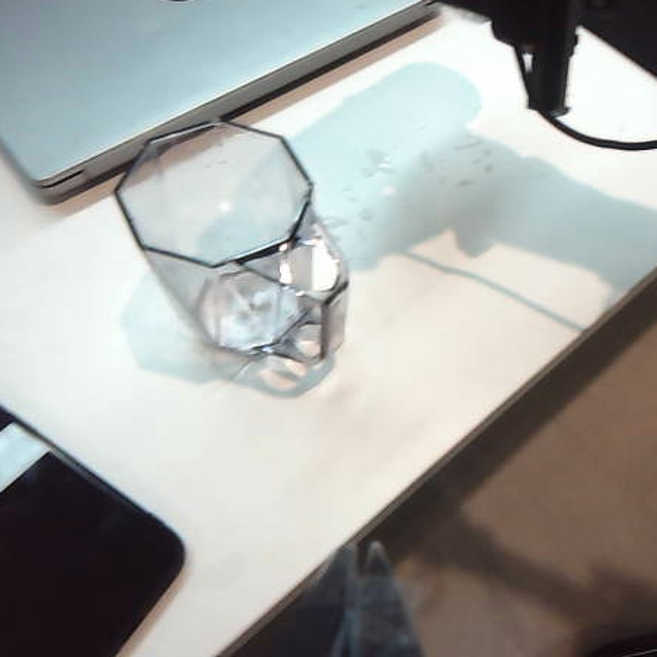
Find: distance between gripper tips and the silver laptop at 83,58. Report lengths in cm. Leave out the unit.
44.2
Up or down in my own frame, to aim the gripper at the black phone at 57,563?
down
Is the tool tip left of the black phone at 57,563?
No.
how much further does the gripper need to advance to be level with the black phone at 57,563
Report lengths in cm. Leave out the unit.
13.3
